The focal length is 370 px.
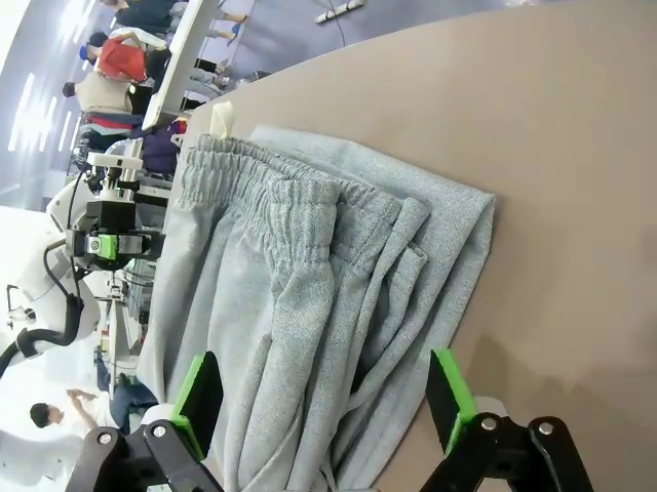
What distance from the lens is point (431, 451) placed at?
0.552 feet

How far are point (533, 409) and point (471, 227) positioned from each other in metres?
0.09

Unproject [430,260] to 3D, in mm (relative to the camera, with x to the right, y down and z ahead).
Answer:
(50, 2, 177)

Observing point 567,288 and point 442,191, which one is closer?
point 567,288

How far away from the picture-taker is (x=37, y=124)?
169.61 inches

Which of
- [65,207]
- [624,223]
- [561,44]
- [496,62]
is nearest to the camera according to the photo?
[624,223]

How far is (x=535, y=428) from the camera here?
0.08 metres

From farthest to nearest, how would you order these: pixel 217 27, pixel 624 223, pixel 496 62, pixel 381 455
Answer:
pixel 217 27 → pixel 381 455 → pixel 496 62 → pixel 624 223

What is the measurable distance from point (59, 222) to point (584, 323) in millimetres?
531

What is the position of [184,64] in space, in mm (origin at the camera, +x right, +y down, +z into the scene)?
(-654, -880, 1448)

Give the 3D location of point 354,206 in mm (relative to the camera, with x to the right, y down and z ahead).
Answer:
(14, -27, 197)

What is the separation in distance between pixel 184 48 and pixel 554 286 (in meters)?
1.75

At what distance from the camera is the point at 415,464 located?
0.572ft

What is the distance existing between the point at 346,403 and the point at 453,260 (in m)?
0.09

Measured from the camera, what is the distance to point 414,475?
0.569 feet

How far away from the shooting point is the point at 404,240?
0.591 feet

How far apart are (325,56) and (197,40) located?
1.54 metres

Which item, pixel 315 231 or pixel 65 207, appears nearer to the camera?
pixel 315 231

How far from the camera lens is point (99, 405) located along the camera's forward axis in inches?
97.83

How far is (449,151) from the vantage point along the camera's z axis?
18.6 cm

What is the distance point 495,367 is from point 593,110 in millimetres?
122

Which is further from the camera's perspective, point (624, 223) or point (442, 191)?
point (442, 191)

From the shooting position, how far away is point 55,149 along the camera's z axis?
4563 mm
